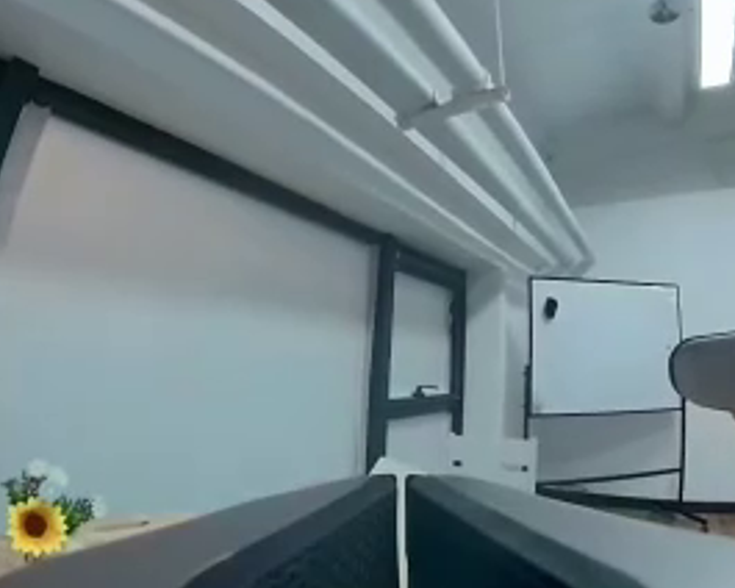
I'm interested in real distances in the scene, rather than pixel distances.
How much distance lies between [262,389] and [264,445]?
21.4 cm

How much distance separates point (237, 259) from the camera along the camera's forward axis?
1.49 metres

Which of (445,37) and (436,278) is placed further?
(436,278)

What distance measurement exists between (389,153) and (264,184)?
20.74 inches

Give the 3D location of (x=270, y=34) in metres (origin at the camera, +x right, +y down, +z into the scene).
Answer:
(-0.290, -0.739, 1.060)

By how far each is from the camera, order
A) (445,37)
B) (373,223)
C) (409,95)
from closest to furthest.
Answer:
(445,37)
(409,95)
(373,223)

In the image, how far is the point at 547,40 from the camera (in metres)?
2.29

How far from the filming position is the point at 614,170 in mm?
3184

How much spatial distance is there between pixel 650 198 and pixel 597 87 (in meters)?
1.05

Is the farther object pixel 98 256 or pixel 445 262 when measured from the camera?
pixel 445 262

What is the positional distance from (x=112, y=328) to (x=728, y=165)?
4139mm

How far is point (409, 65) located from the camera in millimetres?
1164

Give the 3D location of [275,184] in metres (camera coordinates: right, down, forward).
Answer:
(-0.366, -0.430, 1.599)

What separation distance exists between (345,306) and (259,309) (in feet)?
1.61

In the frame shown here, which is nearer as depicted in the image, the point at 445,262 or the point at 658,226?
the point at 445,262

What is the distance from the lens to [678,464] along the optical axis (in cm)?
234.7

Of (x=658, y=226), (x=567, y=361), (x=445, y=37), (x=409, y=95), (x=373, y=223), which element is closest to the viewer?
(x=445, y=37)

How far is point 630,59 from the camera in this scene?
230.4 cm

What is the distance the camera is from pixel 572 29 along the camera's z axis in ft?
7.06

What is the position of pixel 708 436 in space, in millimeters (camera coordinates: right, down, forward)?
(2456, 1088, 2395)

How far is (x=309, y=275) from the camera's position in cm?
177.3

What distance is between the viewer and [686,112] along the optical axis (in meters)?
2.73

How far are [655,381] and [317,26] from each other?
277.7 cm
